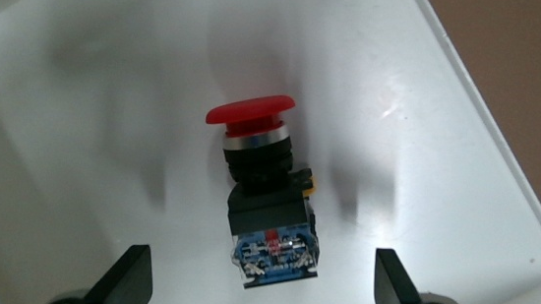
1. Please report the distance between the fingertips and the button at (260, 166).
About 4.1 centimeters straight-line.
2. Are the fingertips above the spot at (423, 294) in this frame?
Yes.
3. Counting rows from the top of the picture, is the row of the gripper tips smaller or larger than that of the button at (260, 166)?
The row number is larger for the gripper tips.
